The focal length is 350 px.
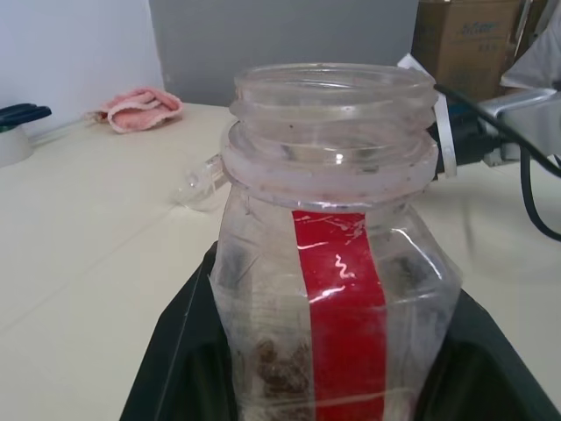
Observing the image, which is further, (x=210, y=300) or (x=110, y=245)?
(x=110, y=245)

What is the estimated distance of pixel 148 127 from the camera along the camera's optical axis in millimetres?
639

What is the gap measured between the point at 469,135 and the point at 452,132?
0.48 inches

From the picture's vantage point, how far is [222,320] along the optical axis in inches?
2.46

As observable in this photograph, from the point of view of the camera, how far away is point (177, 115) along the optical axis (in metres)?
0.72

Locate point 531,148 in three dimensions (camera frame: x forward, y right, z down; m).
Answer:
(0.240, 0.177, -0.046)

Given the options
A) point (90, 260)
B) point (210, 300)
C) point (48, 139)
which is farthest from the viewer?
point (48, 139)

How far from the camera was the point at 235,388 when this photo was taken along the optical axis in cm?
6.5

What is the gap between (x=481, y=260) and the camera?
0.28 m

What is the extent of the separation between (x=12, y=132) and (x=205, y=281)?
1.985 feet

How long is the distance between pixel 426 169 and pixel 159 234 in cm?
30.8

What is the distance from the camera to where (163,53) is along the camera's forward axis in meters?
0.84

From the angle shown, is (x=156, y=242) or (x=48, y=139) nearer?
(x=156, y=242)

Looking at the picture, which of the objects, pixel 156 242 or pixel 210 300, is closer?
pixel 210 300

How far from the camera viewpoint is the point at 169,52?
2.733ft

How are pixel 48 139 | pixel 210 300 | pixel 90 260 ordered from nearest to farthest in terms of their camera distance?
pixel 210 300 → pixel 90 260 → pixel 48 139

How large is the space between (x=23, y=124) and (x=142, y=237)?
0.41 metres

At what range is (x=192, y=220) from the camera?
0.35 meters

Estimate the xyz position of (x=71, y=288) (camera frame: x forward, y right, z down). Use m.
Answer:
(0.272, -0.166, 0.060)

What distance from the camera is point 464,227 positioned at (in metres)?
0.32

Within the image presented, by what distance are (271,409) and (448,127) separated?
0.26 meters

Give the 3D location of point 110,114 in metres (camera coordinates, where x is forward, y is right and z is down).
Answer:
(0.610, -0.303, -0.176)

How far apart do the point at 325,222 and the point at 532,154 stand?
9.89 inches
